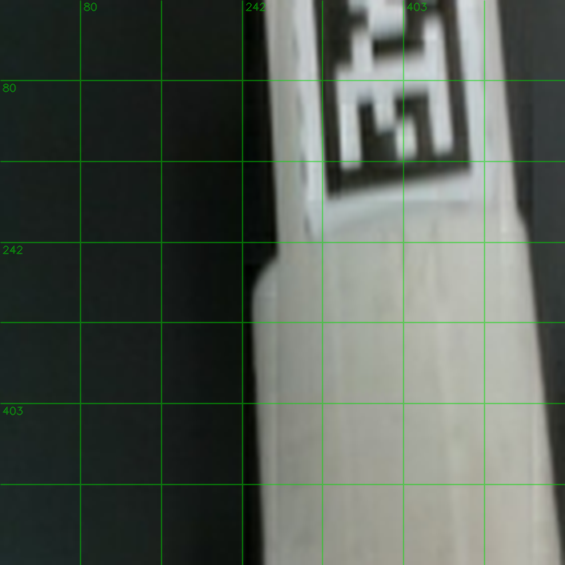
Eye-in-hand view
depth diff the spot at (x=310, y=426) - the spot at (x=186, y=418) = -4.0 cm.
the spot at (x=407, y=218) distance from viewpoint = 7.6 cm.
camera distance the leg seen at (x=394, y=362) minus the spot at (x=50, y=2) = -4.7 cm.
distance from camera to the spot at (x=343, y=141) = 8.1 cm.
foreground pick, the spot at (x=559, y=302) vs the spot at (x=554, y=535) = The spot at (x=554, y=535).
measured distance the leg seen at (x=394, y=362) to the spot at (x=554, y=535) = 2.6 cm.
